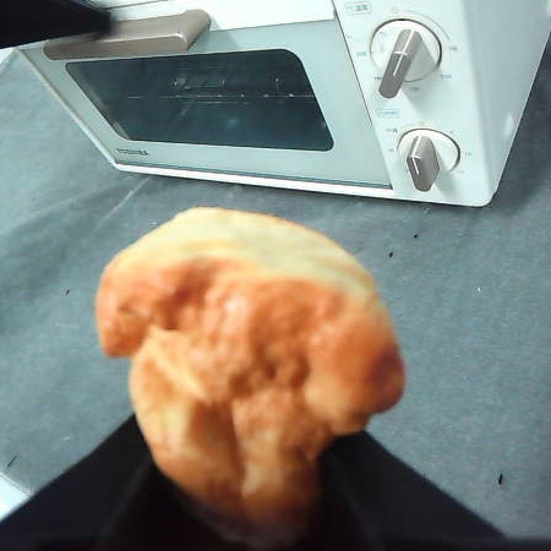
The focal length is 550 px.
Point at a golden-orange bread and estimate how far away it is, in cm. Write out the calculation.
Pixel: (255, 327)
Edges: (112, 261), (346, 432)
Span in the image = √((346 - 112)² + (432 - 261)²) = 290 px
Physical span ≈ 4.4 cm
Distance from the camera = focal length × physical span / span in the image = 550 × 4.4 / 290 = 8.3 cm
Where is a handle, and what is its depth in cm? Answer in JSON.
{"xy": [173, 33], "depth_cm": 32.3}
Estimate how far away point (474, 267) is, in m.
0.368
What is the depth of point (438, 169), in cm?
34.3
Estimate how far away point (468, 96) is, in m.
0.292
